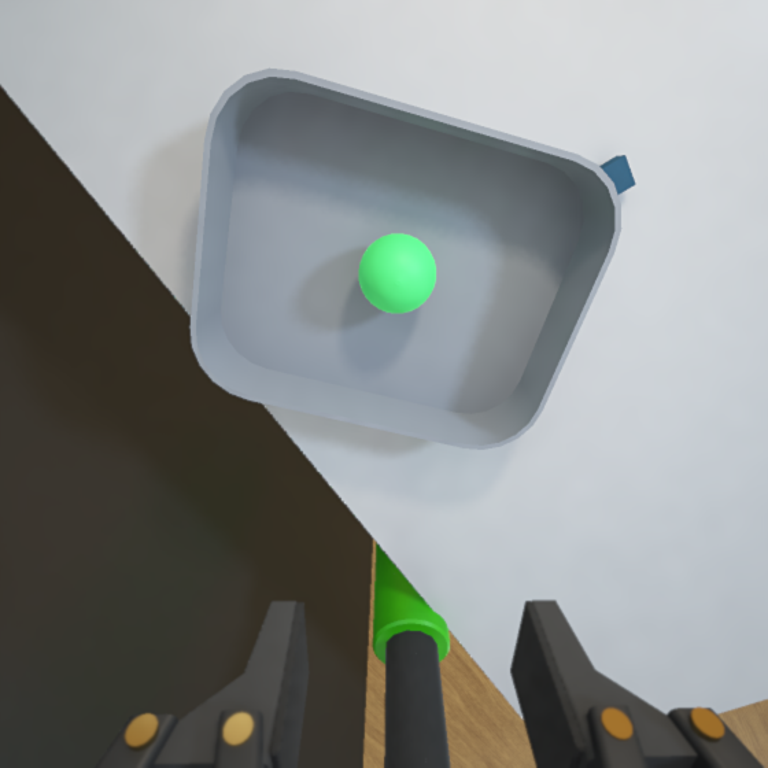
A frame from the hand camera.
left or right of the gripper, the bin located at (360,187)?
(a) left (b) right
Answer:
a
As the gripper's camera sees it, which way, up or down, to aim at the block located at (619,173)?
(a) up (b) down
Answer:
a
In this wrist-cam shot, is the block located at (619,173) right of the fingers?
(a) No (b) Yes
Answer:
b
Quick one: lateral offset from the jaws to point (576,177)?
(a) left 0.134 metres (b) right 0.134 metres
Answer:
b
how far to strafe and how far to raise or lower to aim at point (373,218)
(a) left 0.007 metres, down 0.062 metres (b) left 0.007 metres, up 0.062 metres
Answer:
b
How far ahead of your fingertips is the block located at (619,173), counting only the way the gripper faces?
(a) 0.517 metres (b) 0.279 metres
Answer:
b
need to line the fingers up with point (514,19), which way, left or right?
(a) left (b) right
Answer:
b
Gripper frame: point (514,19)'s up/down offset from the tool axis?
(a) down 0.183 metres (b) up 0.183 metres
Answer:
b
